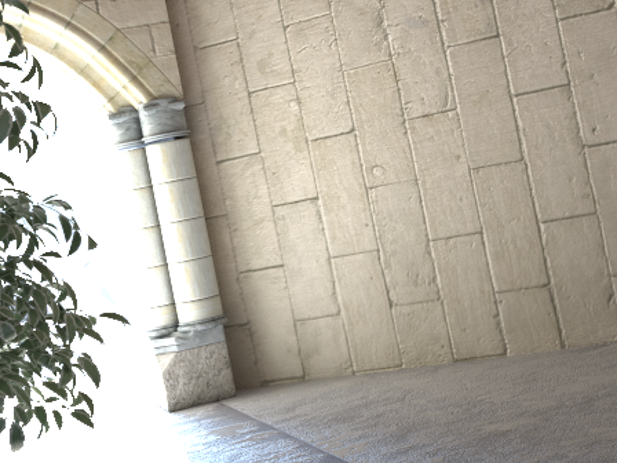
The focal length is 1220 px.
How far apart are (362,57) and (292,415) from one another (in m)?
2.04

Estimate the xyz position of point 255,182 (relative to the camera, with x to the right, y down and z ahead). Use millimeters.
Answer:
(-310, -288, 7168)

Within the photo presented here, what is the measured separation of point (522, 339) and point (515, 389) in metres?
1.00

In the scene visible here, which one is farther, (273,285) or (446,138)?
(273,285)

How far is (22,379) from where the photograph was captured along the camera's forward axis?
2380 millimetres

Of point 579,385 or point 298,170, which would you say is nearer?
point 579,385

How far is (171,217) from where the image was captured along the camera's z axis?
7.03m

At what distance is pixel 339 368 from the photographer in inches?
277

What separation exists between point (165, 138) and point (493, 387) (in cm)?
250

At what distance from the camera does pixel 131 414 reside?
23.7 ft

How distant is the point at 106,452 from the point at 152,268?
4.57 feet

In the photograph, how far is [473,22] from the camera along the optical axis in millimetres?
6451

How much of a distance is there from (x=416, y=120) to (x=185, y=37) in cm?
157

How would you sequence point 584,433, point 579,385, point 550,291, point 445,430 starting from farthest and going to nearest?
point 550,291 > point 579,385 > point 445,430 > point 584,433

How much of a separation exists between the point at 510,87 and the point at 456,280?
1.09 m

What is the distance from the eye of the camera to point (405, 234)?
6763mm

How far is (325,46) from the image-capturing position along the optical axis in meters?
6.86

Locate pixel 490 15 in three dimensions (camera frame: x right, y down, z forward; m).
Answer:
(0.97, -1.14, 6.40)

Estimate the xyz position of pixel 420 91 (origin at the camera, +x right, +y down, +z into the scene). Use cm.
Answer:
(61, -76, 663)

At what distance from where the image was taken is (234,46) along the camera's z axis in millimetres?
7135

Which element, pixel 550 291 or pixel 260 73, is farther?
pixel 260 73

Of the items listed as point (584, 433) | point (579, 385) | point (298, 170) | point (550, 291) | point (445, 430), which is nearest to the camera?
point (584, 433)

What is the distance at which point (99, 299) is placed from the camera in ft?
28.7
